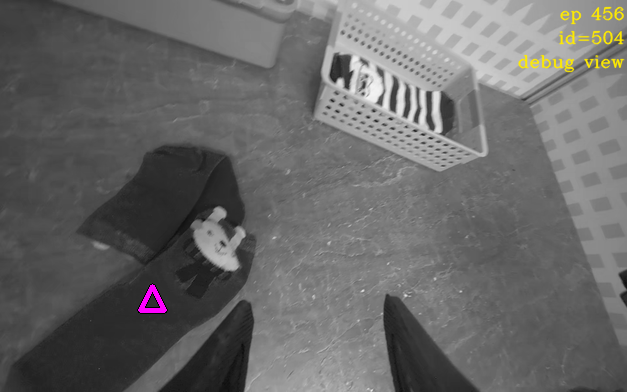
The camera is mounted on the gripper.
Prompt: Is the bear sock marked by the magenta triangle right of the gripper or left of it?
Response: left

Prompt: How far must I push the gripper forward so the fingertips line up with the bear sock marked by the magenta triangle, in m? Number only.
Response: 0.085

